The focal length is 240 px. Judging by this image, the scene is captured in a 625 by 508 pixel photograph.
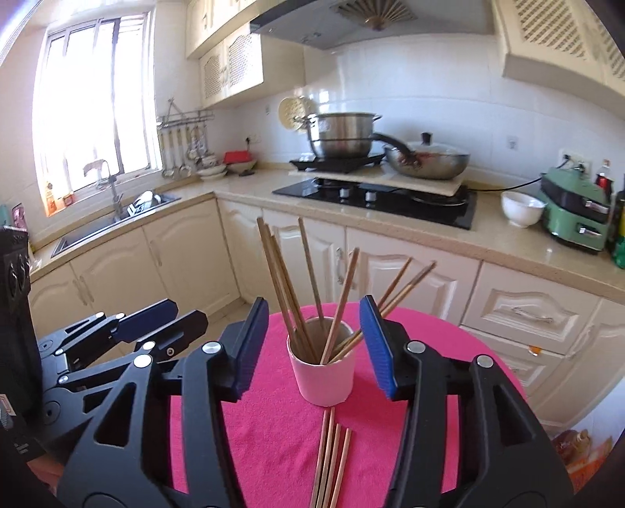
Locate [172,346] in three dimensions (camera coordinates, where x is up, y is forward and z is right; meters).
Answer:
(-0.059, 0.108, -0.080)

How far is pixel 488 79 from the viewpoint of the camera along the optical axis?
2.010ft

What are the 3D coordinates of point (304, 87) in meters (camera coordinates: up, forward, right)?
(0.901, 1.213, -0.061)

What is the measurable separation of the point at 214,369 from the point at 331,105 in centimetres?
134.9

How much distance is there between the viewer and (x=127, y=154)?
1.190m

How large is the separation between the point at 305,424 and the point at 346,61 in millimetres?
1385

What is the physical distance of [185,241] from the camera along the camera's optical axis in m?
1.093

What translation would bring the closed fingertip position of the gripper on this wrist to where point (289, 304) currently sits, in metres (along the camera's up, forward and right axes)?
(-0.040, 0.149, -0.031)

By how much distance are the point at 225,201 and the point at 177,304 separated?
0.622 meters

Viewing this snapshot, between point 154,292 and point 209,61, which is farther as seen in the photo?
point 209,61

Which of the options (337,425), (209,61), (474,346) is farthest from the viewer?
(209,61)

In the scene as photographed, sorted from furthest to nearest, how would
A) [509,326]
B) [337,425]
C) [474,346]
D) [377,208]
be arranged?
1. [377,208]
2. [509,326]
3. [474,346]
4. [337,425]

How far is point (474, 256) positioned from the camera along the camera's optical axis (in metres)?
0.471

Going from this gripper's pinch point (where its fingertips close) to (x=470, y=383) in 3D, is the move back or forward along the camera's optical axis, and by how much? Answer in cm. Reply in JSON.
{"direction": "back", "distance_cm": 7.1}

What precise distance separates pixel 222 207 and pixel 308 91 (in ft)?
2.702

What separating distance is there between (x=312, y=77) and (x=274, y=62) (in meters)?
0.254

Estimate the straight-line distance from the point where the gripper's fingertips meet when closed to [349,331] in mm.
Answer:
162

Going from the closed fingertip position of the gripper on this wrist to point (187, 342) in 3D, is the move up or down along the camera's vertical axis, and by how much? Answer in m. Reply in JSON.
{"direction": "down", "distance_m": 0.024}

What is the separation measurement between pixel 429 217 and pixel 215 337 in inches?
49.49

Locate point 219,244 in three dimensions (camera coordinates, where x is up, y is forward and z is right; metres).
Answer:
(-0.022, 1.267, -0.528)

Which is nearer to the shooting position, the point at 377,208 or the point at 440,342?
the point at 440,342

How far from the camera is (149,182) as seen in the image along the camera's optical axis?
1.308m

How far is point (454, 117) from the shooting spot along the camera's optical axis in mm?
797

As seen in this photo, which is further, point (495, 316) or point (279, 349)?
point (495, 316)

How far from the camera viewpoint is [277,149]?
5.123 ft

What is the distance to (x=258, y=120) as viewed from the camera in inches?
61.60

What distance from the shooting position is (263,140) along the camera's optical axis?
1606mm
